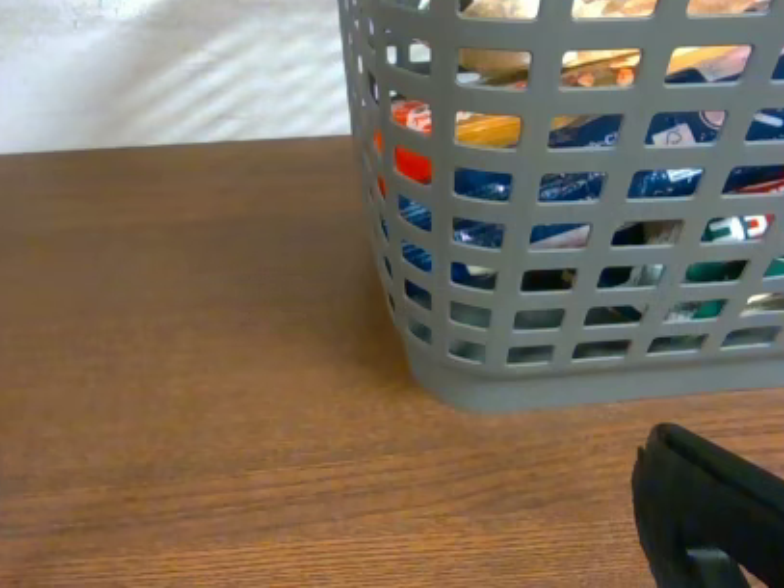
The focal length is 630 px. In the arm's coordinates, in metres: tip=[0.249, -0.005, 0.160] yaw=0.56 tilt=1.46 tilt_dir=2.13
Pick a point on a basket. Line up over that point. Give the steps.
Basket: pixel (646, 251)
Where the gripper would land: below the image
Offset right in the image ≈ 0.122 m
Offset up in the image ≈ 0.144 m
Image right, in the arm's axes = (cos(yaw), sin(yaw)) = (cos(0.56), sin(0.56)) = (0.847, 0.531)
Image up, in the arm's axes = (-sin(yaw), cos(yaw)) = (-0.531, 0.847)
Move = offset right × image right + offset up × image up = 0.122 × (0.847, 0.531) + 0.144 × (-0.531, 0.847) = (0.027, 0.187) m
Target = tip + move = (0.249, -0.005) + (0.027, 0.187) = (0.276, 0.182) m
Length of the move = √(0.027² + 0.187²) = 0.189 m
Lined up to begin with (within 0.02 m)? 0.189 ≥ 0.02, so no
